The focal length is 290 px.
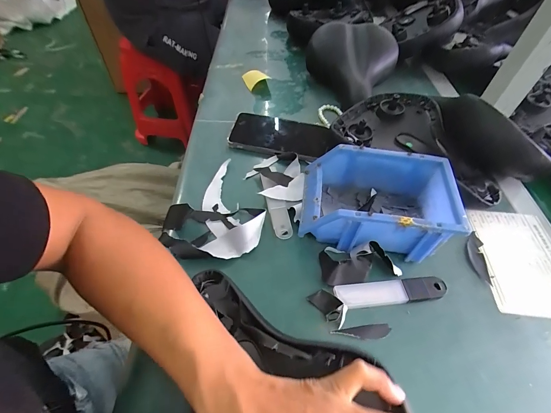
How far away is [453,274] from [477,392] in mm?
123

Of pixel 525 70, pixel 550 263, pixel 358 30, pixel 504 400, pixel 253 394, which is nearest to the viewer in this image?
pixel 253 394

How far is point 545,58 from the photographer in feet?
1.394

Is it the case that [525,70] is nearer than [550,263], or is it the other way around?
[550,263]

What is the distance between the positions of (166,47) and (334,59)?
2.931 ft

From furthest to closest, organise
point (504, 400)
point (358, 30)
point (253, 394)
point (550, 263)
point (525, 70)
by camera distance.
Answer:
point (358, 30) > point (525, 70) > point (550, 263) > point (504, 400) > point (253, 394)

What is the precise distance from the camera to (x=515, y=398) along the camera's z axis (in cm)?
28.3

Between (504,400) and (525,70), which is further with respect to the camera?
(525,70)

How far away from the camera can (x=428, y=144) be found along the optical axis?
17.79 inches

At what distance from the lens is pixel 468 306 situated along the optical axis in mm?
335

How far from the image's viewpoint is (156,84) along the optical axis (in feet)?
5.048

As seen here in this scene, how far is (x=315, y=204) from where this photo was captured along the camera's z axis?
363mm

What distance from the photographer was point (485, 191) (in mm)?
401

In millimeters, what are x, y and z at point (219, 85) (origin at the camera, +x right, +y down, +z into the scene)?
(-122, -264, 634)

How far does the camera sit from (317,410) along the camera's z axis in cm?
18.9

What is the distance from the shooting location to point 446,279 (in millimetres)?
349

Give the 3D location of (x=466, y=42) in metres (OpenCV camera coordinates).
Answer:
(0.423, -0.365, 0.646)

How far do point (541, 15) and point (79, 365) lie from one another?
0.776 meters

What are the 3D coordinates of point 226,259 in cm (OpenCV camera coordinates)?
(-6.0, 6.5, 35.4)

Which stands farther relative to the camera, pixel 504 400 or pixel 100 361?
pixel 100 361

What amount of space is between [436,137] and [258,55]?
47.9cm

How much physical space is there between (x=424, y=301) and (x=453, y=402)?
0.317 ft

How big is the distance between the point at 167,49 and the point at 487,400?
1.419m
